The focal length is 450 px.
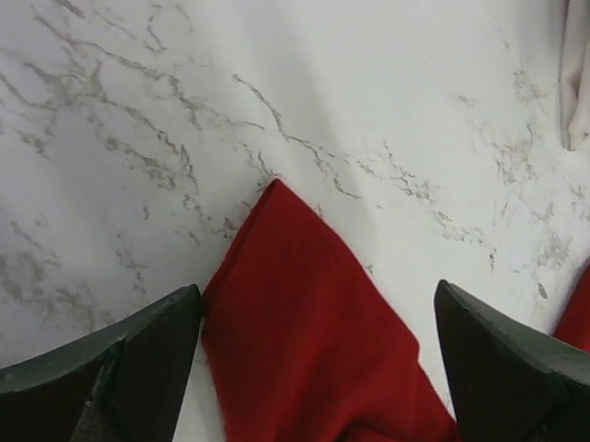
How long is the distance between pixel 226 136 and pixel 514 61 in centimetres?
17.6

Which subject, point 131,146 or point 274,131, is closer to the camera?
point 131,146

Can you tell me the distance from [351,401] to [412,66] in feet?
0.489

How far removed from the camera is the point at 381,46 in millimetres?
194

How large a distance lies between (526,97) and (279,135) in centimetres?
16.3

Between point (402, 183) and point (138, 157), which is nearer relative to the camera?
point (138, 157)

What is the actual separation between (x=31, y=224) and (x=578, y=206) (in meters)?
0.298

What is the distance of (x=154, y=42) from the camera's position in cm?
14.7

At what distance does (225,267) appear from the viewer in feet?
0.512

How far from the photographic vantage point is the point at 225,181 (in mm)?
159

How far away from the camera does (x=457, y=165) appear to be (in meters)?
0.219

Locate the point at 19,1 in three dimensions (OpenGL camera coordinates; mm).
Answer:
(-76, 61, -129)

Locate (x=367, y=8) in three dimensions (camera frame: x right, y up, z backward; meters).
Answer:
(0.031, 0.090, -0.190)

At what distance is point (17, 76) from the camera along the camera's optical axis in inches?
5.08

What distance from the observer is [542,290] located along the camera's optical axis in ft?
0.850

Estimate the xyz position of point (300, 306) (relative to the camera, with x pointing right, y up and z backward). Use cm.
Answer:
(0.2, -3.1, -16.2)

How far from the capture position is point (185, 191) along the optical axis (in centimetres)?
15.2

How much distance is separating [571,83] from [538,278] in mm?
121

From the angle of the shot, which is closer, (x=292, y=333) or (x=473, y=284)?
(x=292, y=333)

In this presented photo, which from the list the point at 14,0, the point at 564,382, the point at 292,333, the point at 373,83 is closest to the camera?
the point at 564,382

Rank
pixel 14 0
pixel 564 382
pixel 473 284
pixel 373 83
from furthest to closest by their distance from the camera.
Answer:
1. pixel 473 284
2. pixel 373 83
3. pixel 14 0
4. pixel 564 382

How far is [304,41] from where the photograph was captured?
17.5 cm
